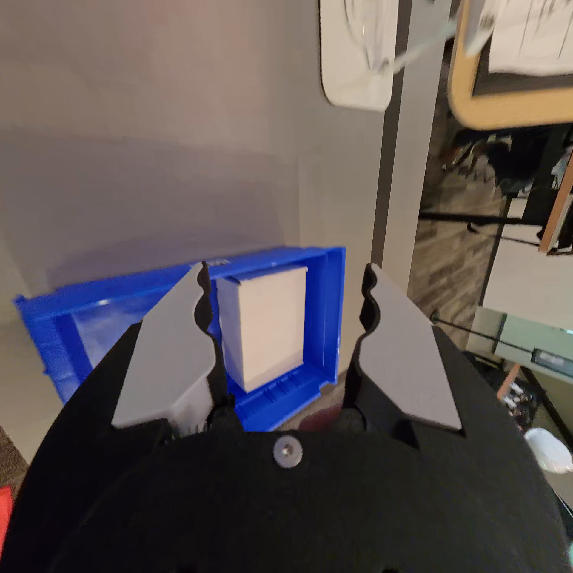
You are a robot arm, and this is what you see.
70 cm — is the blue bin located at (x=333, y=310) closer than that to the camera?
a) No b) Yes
b)
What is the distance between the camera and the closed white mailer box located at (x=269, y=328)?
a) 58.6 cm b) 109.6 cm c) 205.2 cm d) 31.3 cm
d)
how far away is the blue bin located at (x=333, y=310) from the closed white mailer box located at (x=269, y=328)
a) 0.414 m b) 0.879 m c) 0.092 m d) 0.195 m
c)
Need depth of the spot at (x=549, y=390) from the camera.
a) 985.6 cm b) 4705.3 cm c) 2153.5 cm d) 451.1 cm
d)
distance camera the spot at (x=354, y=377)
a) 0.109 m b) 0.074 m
b)
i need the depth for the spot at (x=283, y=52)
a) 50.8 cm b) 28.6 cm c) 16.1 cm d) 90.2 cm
b)
